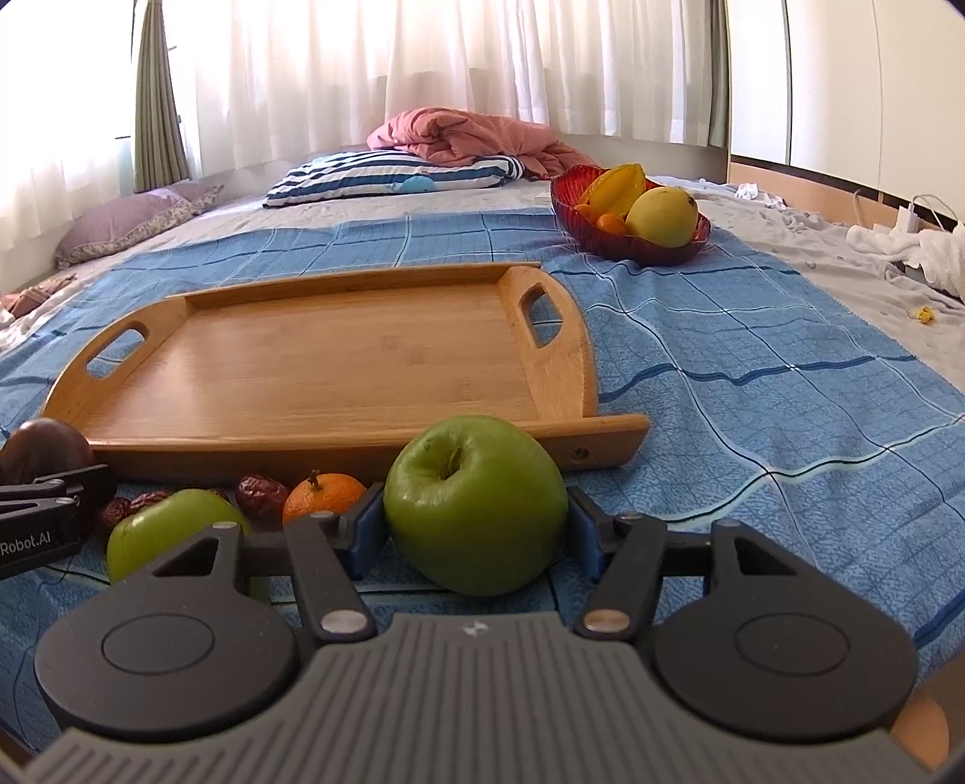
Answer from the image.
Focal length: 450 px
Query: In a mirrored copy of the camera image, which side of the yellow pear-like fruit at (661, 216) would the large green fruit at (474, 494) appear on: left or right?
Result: Right
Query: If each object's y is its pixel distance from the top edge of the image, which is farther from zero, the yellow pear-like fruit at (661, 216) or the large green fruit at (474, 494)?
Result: The large green fruit
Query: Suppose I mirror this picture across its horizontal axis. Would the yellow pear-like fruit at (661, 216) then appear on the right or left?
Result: Right
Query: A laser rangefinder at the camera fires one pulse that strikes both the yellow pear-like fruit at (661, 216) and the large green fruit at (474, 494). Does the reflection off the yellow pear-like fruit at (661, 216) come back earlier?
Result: No
